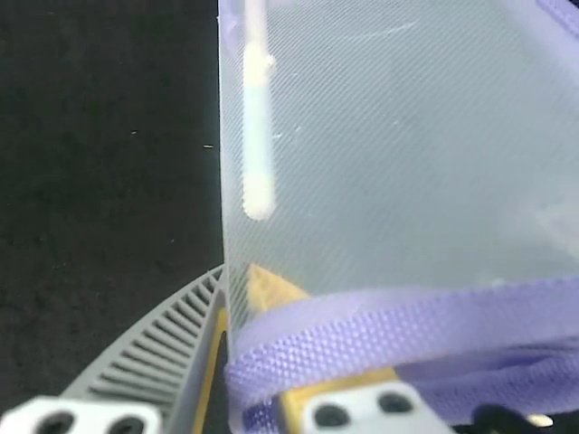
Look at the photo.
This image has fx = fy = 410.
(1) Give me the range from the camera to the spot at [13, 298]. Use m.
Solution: 0.260 metres from the camera.
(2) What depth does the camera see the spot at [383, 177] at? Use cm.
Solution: Roughly 17.9 centimetres from the viewpoint.
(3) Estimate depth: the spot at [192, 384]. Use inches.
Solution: Around 3.0 inches.
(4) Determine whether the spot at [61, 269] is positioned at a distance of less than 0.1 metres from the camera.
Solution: No
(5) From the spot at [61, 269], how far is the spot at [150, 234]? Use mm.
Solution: 61 millimetres
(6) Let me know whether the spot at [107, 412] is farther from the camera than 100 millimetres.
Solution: No
